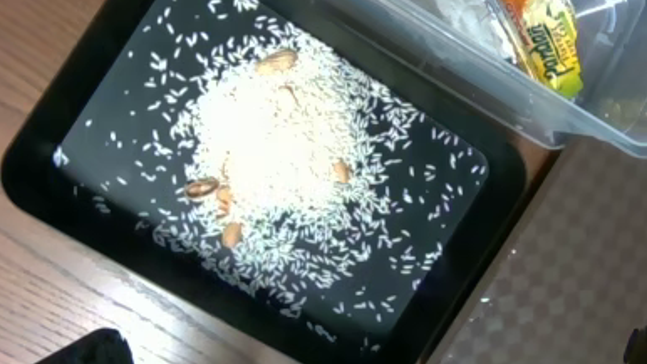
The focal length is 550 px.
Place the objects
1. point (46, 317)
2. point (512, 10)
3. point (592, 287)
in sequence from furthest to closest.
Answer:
point (592, 287)
point (46, 317)
point (512, 10)

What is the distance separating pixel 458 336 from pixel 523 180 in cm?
12.1

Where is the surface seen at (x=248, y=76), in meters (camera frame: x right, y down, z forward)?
(-0.047, -0.068, 0.355)

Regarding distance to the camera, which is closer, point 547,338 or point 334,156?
point 334,156

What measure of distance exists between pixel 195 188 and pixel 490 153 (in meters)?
0.20

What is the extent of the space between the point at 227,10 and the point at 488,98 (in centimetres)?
18.1

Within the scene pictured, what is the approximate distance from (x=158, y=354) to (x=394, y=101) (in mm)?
230

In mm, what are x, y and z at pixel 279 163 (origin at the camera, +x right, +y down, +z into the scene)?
(-28, -12, 362)

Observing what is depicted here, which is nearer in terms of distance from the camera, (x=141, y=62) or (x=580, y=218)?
(x=141, y=62)

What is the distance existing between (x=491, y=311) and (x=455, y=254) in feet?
0.18

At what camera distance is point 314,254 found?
37.0 centimetres

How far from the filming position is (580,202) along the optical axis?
38.5 cm

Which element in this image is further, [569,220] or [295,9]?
[569,220]

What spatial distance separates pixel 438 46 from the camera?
0.31 m

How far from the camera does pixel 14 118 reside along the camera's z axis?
350 millimetres

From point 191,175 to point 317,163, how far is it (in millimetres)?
81

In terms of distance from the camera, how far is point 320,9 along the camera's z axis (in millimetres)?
349

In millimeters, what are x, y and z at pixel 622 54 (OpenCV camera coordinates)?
(211, -90, 362)

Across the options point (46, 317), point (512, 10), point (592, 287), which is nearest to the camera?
point (512, 10)

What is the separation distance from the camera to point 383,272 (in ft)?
1.23

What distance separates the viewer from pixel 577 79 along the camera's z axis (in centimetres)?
36.2

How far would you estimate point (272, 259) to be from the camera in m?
0.37

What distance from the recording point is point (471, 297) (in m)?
0.38
